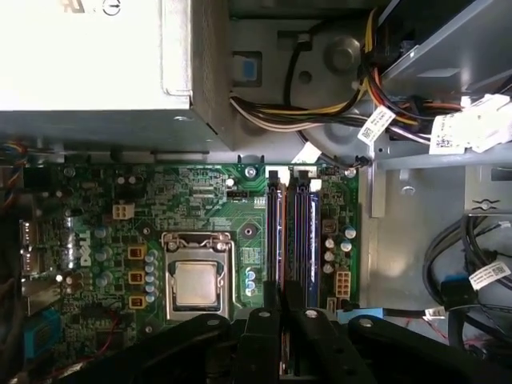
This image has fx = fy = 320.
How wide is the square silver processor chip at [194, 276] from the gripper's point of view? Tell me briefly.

Looks like 3.1 cm.

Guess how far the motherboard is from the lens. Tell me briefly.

22.6 cm.

